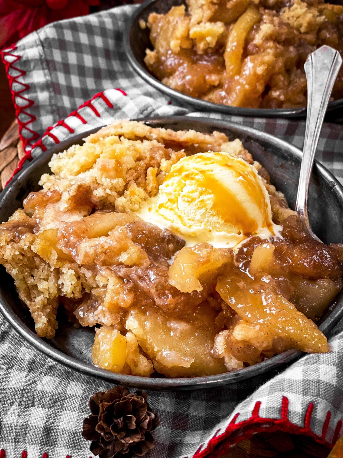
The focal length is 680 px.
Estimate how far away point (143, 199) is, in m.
0.314
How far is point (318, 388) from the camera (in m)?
0.258
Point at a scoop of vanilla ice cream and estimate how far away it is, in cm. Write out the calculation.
Position in the image: (212, 201)
Edges: (150, 199), (269, 205)
Size in the image = sqrt((269 - 150)^2 + (205 - 199)^2) = 119 px
Real size: about 5.3 cm
Depth = focal length * real size / size in the image = 680 * 5.3 / 119 = 30.3 cm
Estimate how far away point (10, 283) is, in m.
0.298
